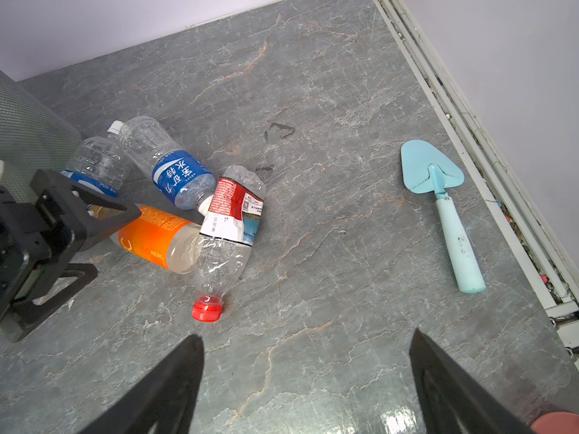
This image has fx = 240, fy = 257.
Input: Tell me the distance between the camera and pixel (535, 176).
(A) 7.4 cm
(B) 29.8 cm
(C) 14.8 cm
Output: B
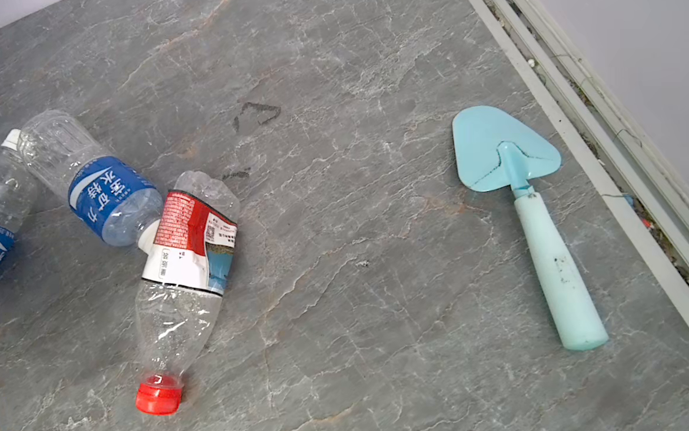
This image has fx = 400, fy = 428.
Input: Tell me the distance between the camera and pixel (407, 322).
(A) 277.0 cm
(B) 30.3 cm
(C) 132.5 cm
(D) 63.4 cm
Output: B
